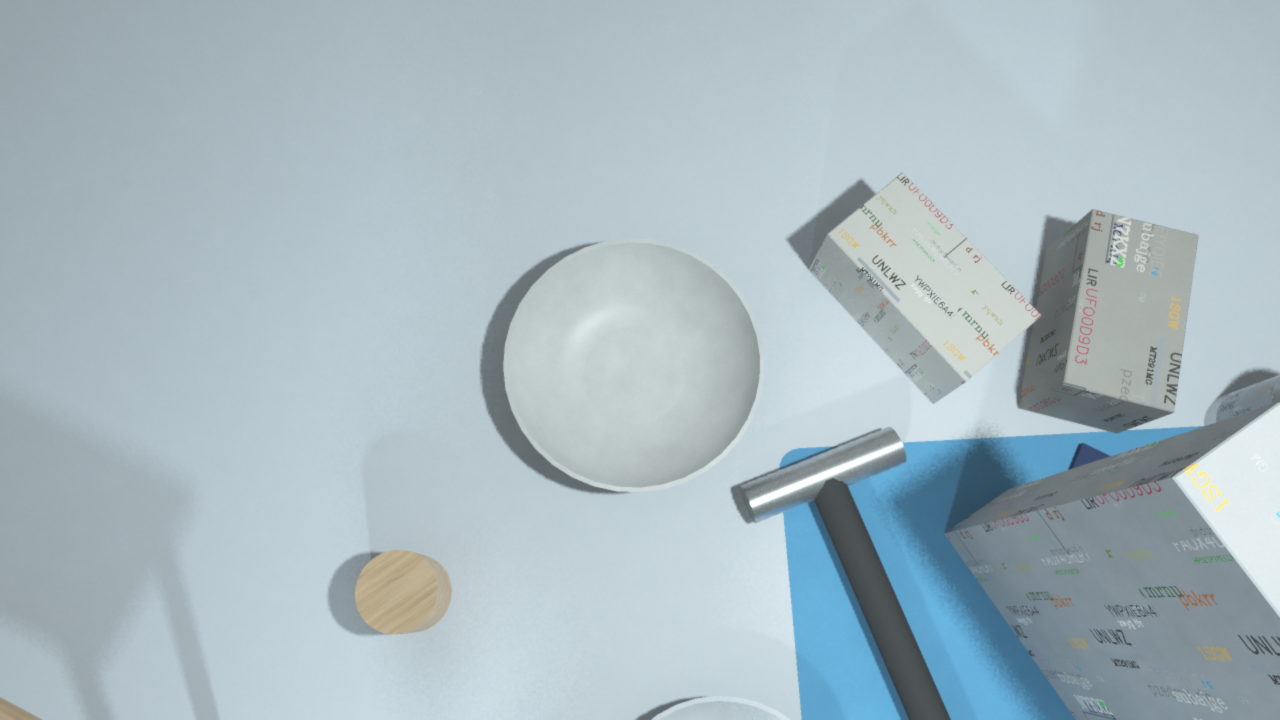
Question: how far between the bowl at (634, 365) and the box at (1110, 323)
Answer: 311 millimetres

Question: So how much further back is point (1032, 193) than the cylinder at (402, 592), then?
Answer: 121 millimetres

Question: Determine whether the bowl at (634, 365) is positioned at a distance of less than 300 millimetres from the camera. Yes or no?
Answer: no

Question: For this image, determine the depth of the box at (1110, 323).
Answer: 639 millimetres

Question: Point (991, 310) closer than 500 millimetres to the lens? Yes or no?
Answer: no

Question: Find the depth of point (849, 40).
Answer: 774 millimetres

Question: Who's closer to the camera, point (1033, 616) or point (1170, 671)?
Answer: point (1170, 671)

